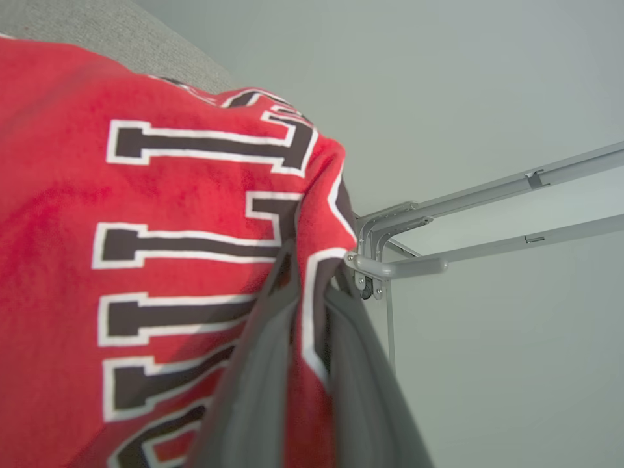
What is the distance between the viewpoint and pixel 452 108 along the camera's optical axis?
536 mm

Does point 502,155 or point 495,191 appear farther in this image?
point 495,191

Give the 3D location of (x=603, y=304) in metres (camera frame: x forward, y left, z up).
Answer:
(0.566, -0.540, -0.131)

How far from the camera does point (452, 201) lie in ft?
2.363

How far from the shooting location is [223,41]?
0.452 m

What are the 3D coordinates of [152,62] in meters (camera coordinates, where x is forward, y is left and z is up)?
(0.193, 0.100, 0.107)

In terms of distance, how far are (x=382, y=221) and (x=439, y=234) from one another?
0.500 ft

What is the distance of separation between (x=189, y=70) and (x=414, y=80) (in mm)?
395

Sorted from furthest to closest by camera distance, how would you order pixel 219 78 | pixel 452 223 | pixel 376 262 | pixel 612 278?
pixel 376 262 > pixel 452 223 > pixel 612 278 > pixel 219 78

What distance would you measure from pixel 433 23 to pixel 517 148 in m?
0.303

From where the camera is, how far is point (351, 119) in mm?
572

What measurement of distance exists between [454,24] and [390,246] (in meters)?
0.644

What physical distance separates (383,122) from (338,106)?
0.089 m

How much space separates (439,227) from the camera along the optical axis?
80.8cm

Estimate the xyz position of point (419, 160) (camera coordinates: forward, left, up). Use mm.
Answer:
(654, -223, 153)

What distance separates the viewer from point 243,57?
0.473m

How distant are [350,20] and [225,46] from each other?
185mm

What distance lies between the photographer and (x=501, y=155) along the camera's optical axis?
0.604 meters

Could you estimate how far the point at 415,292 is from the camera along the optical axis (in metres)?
0.829

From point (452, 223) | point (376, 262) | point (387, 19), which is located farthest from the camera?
point (376, 262)

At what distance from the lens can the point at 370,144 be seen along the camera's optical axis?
624 mm

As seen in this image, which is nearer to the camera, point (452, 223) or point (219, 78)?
point (219, 78)
